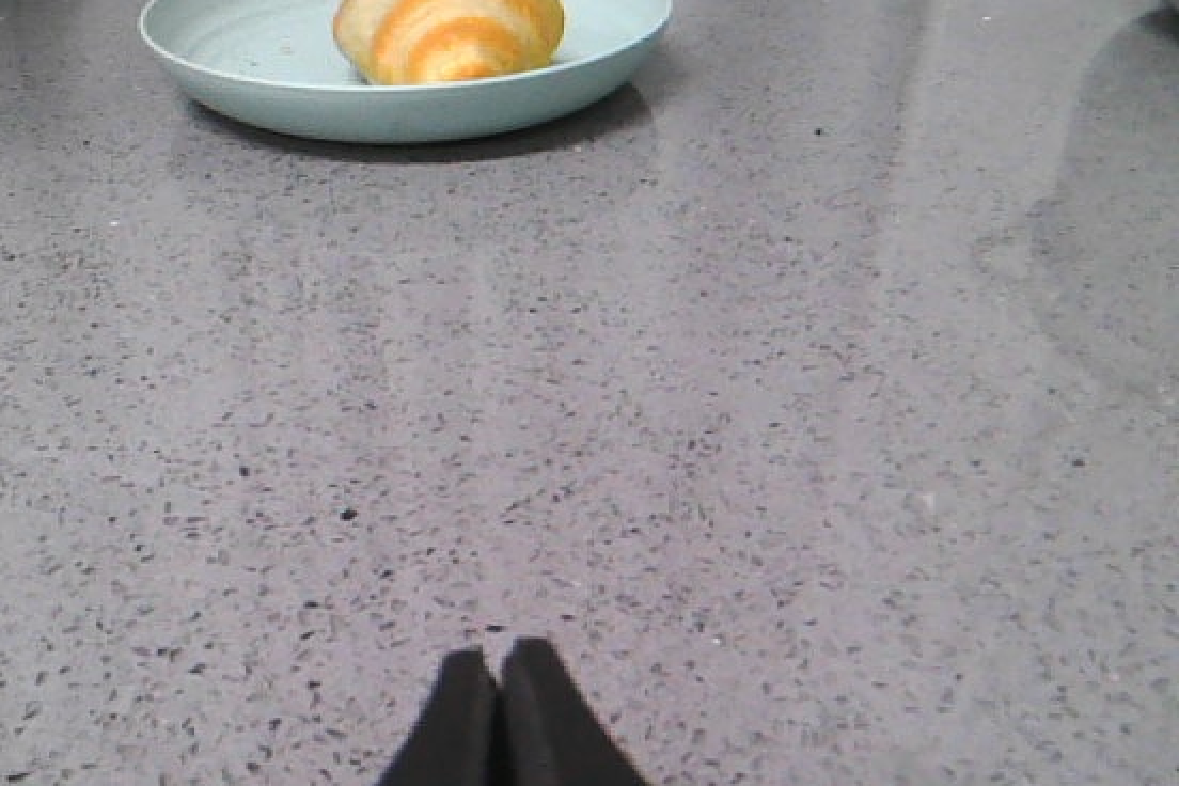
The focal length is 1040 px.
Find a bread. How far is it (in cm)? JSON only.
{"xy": [436, 13], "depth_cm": 36.0}
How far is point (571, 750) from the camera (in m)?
0.089
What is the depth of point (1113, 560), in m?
0.198
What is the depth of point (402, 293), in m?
0.282
